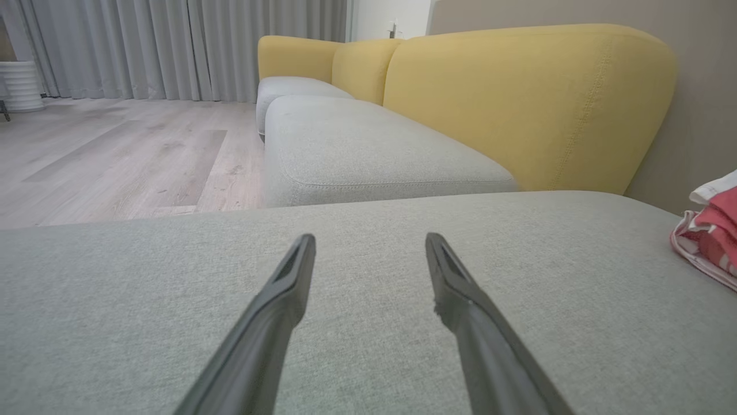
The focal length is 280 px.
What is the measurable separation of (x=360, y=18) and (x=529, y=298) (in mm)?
3125

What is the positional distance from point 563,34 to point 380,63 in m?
1.046

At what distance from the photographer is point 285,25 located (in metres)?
2.916

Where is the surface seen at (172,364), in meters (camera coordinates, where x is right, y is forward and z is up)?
(-0.101, 0.141, -0.075)

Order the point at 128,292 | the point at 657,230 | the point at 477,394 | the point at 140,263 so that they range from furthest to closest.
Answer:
the point at 657,230 > the point at 140,263 > the point at 128,292 > the point at 477,394

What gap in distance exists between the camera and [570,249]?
27.7 centimetres

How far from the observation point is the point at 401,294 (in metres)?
0.199

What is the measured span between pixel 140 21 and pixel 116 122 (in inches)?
53.36

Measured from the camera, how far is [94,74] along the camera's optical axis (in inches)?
101.03

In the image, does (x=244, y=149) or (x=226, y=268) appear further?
(x=244, y=149)

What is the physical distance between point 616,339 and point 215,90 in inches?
144.29

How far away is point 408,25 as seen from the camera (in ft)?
5.868

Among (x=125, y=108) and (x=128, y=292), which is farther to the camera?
(x=125, y=108)

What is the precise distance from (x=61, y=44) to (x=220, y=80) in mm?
1373

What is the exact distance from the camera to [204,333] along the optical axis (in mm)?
159

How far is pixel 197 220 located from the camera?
11.29 inches

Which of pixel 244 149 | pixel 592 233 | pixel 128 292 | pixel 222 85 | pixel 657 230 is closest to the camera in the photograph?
pixel 128 292

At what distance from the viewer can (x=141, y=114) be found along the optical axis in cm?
220.6

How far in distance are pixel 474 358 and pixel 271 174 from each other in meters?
0.613

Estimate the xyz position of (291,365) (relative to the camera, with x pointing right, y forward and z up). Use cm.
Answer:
(-4.1, 14.7, -7.7)

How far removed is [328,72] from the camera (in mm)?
2433

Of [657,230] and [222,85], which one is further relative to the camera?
[222,85]

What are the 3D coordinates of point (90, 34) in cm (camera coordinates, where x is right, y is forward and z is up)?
(-258.4, 242.7, 172.9)
